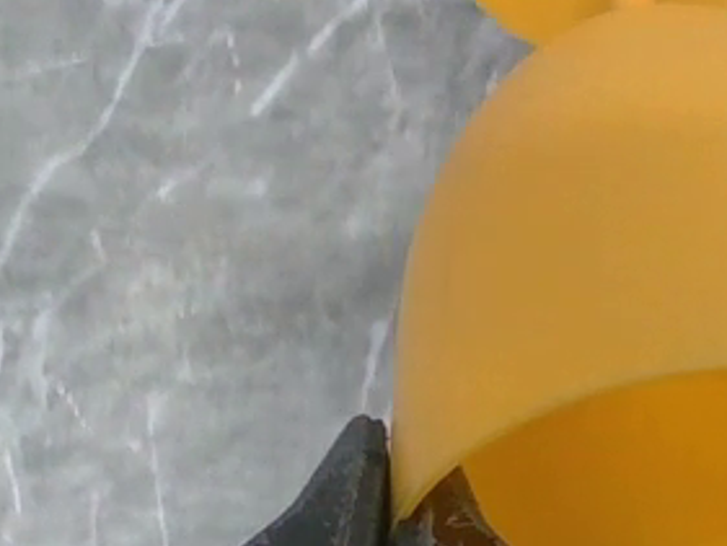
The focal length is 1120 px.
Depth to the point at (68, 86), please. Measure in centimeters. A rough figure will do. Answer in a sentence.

Along the camera's viewing axis, the point at (68, 86) is 39 cm out.

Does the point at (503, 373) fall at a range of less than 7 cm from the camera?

no

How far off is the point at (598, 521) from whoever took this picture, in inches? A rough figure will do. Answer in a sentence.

The camera is separated from the point at (598, 521) by 6 in.

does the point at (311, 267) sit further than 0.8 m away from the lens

no

